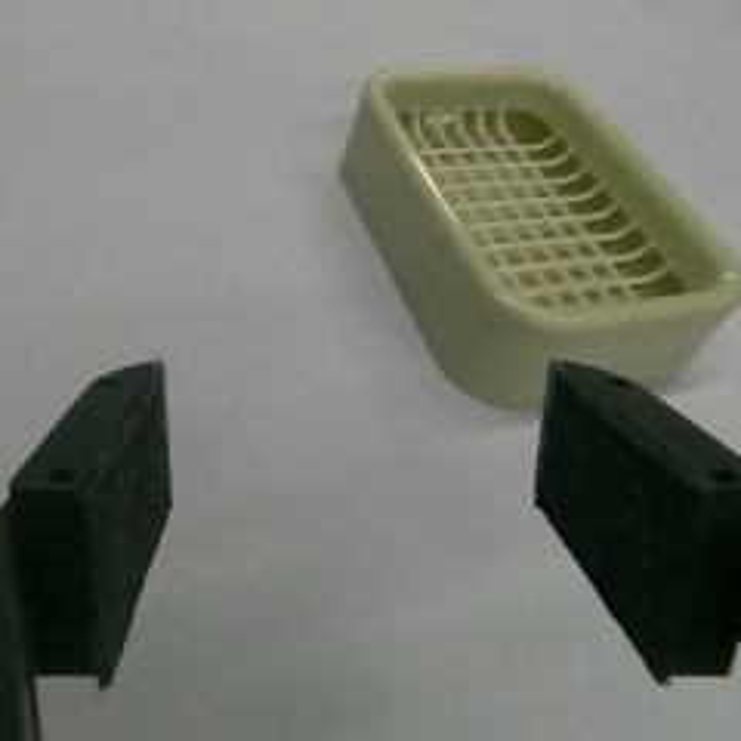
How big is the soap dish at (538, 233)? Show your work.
Real size ≈ 13.1 cm
Opposite edges: (365, 85), (662, 382)
Size in the image = √((662 - 365)² + (382 - 85)²) = 420 px
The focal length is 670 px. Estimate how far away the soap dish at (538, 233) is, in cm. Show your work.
Depth = focal length · real size / size in the image = 670 · 13.1 / 420 = 20.9 cm
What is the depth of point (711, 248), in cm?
19.4
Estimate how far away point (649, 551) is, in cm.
7.7
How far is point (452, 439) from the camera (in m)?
0.178
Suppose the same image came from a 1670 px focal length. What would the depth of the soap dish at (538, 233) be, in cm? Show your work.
Depth = focal length · real size / size in the image = 1670 · 13.1 / 420 = 52.1 cm
